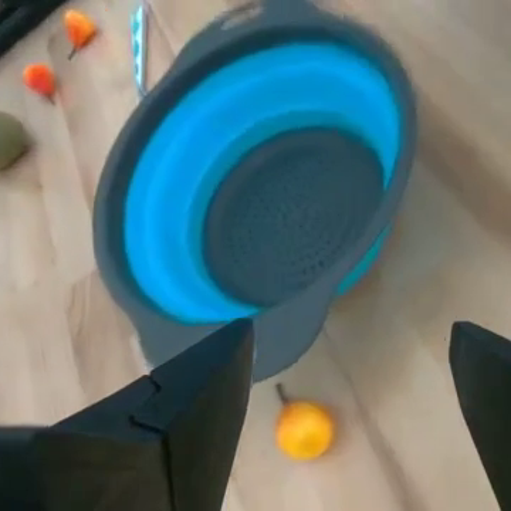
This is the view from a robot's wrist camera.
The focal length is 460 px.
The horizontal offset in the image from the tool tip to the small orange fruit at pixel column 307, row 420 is 1.5 cm left.
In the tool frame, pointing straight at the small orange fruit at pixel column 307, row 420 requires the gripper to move down.
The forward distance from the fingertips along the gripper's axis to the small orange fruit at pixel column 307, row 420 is 10.0 cm.
